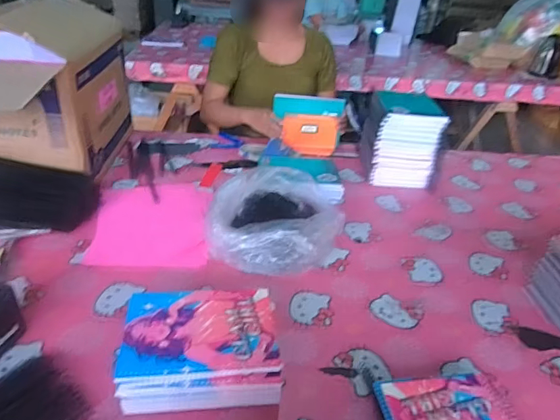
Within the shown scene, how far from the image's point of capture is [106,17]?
3.562 feet

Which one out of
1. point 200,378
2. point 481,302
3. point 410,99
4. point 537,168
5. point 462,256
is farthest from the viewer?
point 537,168

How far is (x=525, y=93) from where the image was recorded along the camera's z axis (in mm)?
2352

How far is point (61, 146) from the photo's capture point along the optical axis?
36.84 inches

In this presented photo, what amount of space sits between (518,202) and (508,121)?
1565 mm

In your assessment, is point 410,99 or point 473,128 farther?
point 473,128

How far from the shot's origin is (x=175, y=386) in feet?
1.744

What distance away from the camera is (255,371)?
1.788 feet

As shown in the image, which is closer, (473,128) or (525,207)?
(525,207)

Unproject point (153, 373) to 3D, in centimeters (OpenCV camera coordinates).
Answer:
(-15.2, 19.7, 52.7)

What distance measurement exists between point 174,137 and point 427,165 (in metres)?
0.744

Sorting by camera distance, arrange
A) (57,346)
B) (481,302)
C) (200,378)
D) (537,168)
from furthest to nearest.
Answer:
(537,168), (481,302), (57,346), (200,378)

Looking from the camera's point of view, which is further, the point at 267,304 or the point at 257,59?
the point at 257,59

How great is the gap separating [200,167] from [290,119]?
30.7cm

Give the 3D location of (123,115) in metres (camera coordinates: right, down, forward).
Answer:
(-0.438, -0.263, 1.222)

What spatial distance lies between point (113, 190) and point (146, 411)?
0.597 m

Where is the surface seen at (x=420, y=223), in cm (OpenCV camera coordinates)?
(32.9, 3.1, 102.3)

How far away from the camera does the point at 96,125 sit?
40.63 inches

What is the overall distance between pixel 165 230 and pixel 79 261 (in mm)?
177

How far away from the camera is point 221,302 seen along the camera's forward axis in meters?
0.636

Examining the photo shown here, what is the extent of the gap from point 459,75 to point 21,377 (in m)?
2.639

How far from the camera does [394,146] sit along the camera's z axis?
1110mm

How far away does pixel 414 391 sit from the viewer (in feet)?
1.868
